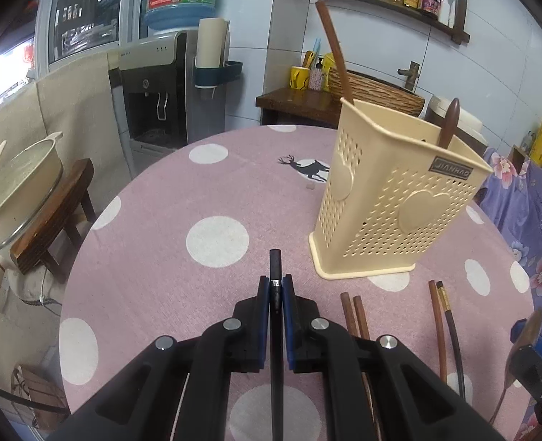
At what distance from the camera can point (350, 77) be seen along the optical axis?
22.09 inches

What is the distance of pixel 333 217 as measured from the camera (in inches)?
7.05

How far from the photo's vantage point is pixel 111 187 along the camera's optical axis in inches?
29.67

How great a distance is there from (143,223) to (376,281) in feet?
0.906

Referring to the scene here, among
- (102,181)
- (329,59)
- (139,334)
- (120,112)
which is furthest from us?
(329,59)

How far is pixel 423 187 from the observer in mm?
127

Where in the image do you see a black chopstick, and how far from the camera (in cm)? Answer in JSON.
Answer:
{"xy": [275, 268], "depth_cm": 12.6}

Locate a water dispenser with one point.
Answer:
(157, 92)

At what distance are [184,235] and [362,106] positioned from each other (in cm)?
21.7

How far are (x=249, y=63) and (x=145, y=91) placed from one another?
387 millimetres

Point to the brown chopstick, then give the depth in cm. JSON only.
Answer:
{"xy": [333, 41], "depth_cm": 11.2}

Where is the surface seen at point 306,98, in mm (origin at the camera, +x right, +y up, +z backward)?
(129, 459, -732)

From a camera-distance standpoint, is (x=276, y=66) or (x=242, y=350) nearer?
(x=242, y=350)

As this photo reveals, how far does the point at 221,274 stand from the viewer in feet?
0.669

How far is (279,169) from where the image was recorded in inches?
13.43

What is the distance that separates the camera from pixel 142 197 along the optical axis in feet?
0.883

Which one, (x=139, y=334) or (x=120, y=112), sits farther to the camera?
(x=120, y=112)

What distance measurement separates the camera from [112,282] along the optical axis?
0.178 meters

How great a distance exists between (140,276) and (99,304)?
0.056 meters

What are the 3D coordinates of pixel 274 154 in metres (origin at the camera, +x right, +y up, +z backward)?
(0.005, 0.115, -0.376)

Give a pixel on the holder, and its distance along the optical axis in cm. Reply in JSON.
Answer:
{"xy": [390, 200], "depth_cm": 13.4}
